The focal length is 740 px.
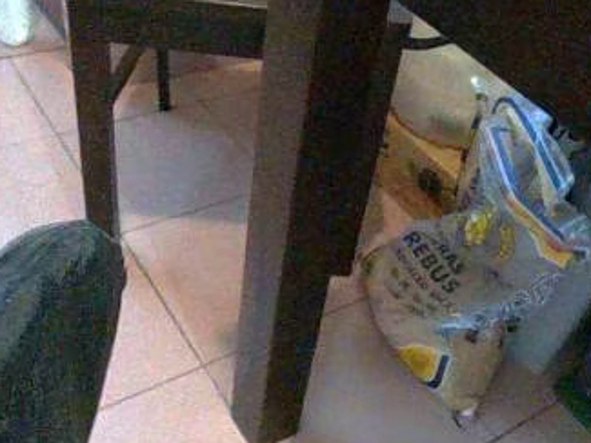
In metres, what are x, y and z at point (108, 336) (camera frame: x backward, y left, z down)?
(-0.099, 0.025, 0.015)

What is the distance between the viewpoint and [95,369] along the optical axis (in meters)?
0.093

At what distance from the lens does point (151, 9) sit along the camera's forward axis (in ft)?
2.763

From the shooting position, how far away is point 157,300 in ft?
3.429

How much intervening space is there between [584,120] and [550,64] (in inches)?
1.25

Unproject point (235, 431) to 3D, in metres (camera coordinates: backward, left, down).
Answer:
(-0.911, 0.072, 0.258)

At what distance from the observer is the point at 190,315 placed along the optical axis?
103.2 centimetres

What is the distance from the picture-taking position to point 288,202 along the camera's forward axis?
0.613 meters

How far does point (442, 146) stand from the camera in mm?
1144

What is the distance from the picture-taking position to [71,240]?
0.091 metres

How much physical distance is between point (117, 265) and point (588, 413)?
98.4 cm

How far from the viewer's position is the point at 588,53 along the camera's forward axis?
329 mm

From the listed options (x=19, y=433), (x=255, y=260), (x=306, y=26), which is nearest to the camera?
(x=19, y=433)

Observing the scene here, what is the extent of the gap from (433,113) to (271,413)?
0.530 metres

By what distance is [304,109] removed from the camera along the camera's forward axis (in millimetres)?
547

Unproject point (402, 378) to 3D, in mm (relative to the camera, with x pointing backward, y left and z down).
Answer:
(-991, -147, 212)

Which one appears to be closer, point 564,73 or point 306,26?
point 564,73

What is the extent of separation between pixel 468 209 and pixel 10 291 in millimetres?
821

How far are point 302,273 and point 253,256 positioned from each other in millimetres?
52

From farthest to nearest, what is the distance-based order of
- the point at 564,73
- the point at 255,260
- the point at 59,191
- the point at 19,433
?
1. the point at 59,191
2. the point at 255,260
3. the point at 564,73
4. the point at 19,433

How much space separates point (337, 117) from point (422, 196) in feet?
2.104

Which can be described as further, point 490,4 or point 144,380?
point 144,380

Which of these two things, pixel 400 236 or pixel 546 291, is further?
pixel 400 236
